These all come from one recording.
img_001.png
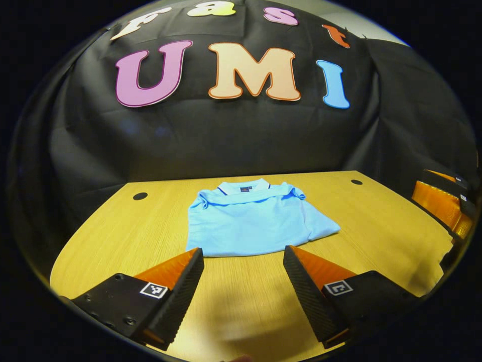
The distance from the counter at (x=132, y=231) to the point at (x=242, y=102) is 21.7 inches.
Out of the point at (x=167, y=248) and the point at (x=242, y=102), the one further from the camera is the point at (x=242, y=102).
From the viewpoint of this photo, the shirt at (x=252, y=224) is 13.4 inches away.
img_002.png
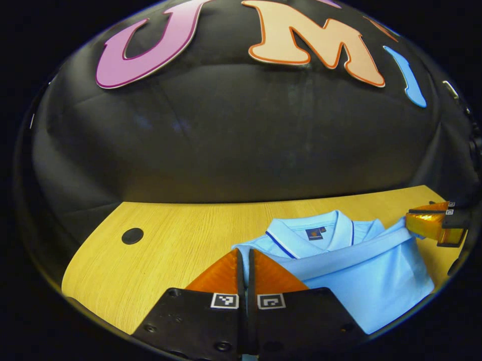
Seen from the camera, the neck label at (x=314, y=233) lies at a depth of 9.8 inches.
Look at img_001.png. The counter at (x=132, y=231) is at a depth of 11.7 inches.
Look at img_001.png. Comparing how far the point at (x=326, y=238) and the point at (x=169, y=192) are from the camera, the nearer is the point at (x=326, y=238).
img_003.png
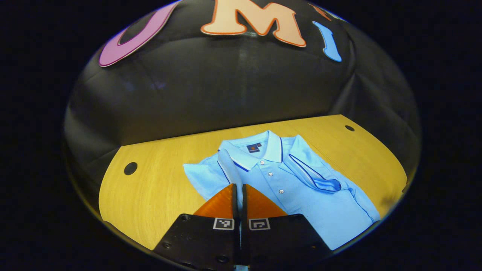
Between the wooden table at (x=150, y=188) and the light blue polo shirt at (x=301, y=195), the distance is 11.8 inches.
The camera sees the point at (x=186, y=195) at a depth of 7.2 inches.
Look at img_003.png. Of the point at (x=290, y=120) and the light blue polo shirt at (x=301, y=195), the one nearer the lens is the light blue polo shirt at (x=301, y=195).
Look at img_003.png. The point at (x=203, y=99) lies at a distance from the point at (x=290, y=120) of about 12.7 inches.
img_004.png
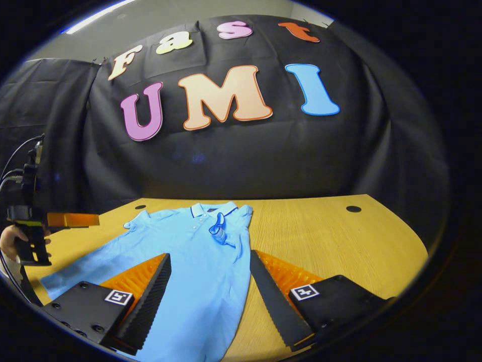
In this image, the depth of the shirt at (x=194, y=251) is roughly 12.3 inches.
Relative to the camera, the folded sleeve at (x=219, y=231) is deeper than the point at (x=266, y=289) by 10.8 inches.
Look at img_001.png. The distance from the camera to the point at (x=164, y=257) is 9.3 inches.
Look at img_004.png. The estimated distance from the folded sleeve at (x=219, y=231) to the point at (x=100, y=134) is 37.2 inches.
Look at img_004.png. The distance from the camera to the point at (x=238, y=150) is 24.2 inches.
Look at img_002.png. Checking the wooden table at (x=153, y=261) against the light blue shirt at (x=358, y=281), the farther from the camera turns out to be the wooden table.
